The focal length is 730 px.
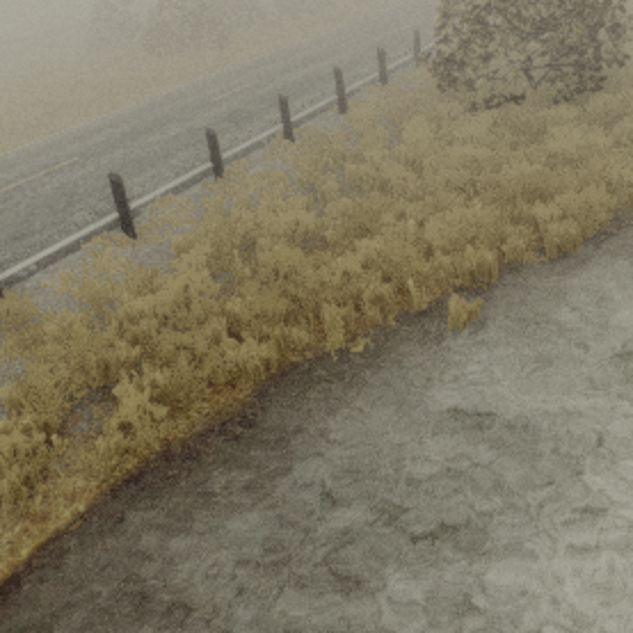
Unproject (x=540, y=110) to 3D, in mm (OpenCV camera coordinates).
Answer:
(3954, -3723, 13198)

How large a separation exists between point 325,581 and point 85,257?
7.15 metres

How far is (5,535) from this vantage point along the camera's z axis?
5.75 m

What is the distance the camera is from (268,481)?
6.08 metres

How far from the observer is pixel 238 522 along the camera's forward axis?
5.71m

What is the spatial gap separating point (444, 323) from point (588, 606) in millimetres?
3662

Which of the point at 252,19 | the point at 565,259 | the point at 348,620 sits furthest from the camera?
the point at 252,19

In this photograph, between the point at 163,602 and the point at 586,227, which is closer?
the point at 163,602

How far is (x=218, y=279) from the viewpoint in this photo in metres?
9.34

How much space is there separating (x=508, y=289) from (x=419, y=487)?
11.2 ft

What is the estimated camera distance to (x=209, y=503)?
591 cm

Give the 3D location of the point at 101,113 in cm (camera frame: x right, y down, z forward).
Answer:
(-660, -625, 2156)

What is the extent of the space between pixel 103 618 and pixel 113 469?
5.02ft

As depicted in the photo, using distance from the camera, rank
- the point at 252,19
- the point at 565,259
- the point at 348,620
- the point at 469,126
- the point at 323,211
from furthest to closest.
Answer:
the point at 252,19
the point at 469,126
the point at 323,211
the point at 565,259
the point at 348,620

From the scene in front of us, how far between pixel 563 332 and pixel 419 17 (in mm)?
25675

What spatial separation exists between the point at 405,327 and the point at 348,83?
42.9 feet

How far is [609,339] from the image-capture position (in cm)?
738

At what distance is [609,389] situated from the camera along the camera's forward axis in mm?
6718

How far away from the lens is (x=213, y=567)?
5339 mm

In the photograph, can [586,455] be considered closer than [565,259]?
Yes

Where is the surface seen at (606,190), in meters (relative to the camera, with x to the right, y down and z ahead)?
(3.84, -1.72, 9.99)

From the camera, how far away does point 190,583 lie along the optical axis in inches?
206

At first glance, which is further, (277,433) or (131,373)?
(131,373)
